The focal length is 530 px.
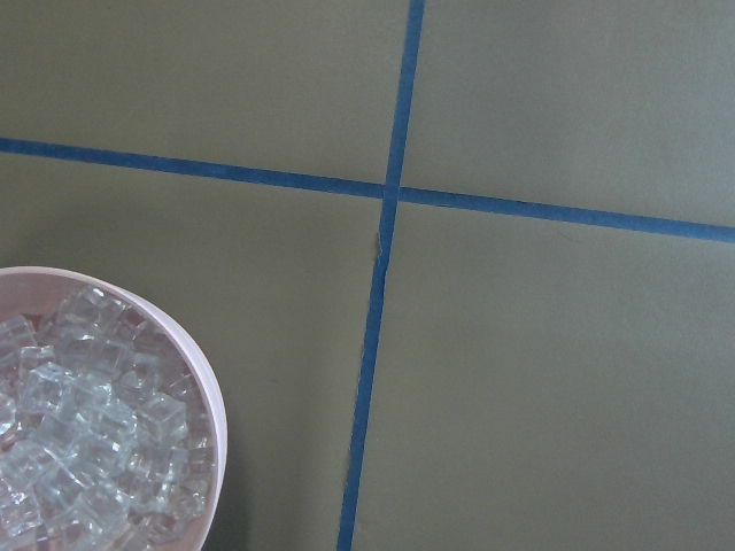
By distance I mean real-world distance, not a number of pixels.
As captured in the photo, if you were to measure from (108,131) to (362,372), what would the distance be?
245 mm

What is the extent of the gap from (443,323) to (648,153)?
0.179 m

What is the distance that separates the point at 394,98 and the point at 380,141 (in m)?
0.031

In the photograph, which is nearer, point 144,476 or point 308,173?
point 144,476

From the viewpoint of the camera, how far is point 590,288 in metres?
0.359

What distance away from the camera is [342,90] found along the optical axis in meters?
0.366

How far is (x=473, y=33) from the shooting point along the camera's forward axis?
0.362m

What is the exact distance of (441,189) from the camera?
36.3 cm

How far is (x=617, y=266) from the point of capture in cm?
35.9

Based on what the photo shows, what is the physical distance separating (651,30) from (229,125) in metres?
0.295

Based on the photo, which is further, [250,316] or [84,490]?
[250,316]

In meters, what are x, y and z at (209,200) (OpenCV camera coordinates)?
(-0.111, -0.051, 0.369)

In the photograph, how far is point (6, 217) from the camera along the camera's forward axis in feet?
1.230

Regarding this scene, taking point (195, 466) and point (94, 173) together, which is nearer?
point (195, 466)

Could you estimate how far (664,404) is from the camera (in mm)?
358

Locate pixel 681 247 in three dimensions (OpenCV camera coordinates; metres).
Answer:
(0.211, -0.018, 0.357)

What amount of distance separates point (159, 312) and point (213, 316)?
74 millimetres

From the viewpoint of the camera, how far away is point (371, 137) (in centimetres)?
36.5

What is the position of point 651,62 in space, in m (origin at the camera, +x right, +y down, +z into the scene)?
(0.191, -0.143, 0.358)

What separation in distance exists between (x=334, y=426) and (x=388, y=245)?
0.130 m

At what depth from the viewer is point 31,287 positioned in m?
0.303
